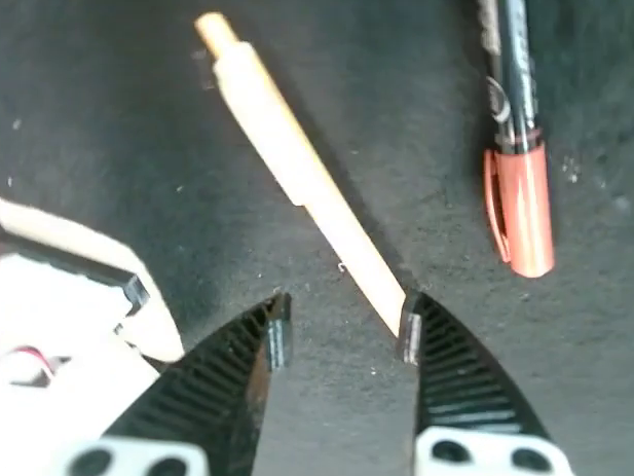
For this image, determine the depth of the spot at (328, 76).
5.2 inches

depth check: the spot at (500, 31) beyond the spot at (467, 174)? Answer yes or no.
no

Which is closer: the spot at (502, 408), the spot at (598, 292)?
the spot at (502, 408)

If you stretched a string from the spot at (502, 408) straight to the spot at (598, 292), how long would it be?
3.5 inches

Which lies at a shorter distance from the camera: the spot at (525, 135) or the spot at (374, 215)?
the spot at (525, 135)

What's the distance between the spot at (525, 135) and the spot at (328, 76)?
2.2 inches

